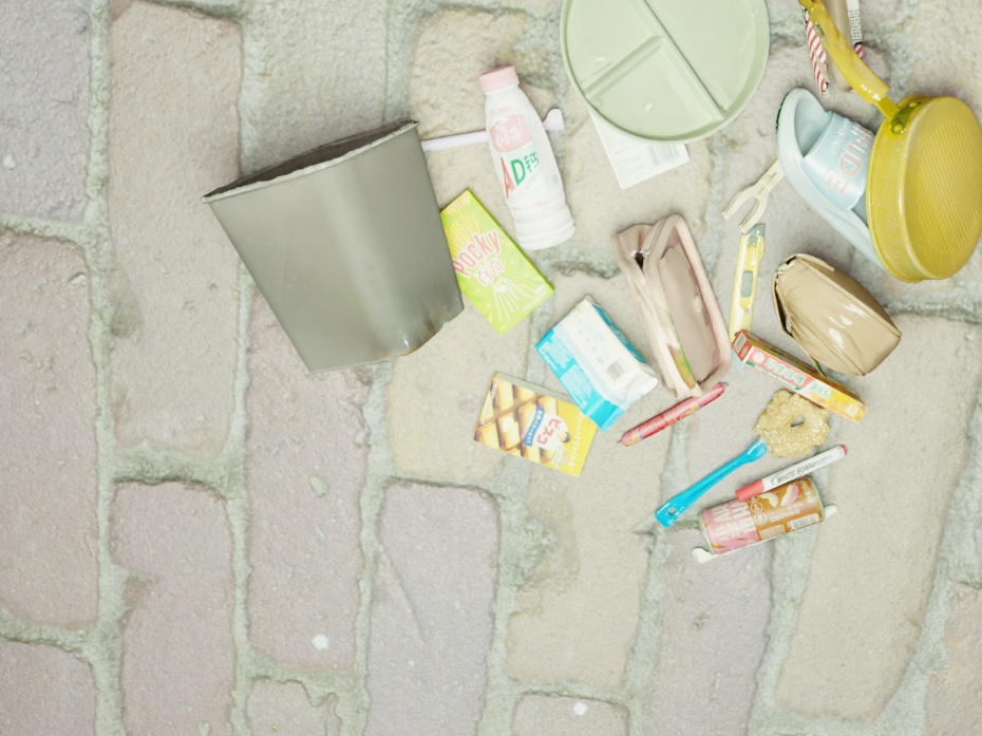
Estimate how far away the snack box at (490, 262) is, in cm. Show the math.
Opposite edges: (441, 210), (529, 314)
True size across the view ≈ 16.0 cm
Size in the image = √((529 − 441)² + (314 − 210)²) = 136 px
Focal length ≈ 970 px
Distance from the camera = focal length × true size ÷ size in the image = 970 × 16.0 ÷ 136 = 114.1 cm
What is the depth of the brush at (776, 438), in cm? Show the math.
Opposite edges: (665, 527), (799, 396)
True size across the view ≈ 22.9 cm
Size in the image = √((799 − 665)² + (527 − 396)²) = 187 px
Distance from the camera = focal length × true size ÷ size in the image = 970 × 22.9 ÷ 187 = 118.8 cm
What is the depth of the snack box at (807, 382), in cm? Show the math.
Opposite edges: (732, 339), (863, 417)
True size across the view ≈ 17.6 cm
Size in the image = √((863 − 732)² + (417 − 339)²) = 152 px
Distance from the camera = focal length × true size ÷ size in the image = 970 × 17.6 ÷ 152 = 112.3 cm
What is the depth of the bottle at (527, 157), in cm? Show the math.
Opposite edges: (500, 67), (548, 248)
True size across the view ≈ 20.7 cm
Size in the image = √((548 − 500)² + (248 − 67)²) = 187 px
Distance from the camera = focal length × true size ÷ size in the image = 970 × 20.7 ÷ 187 = 107.4 cm
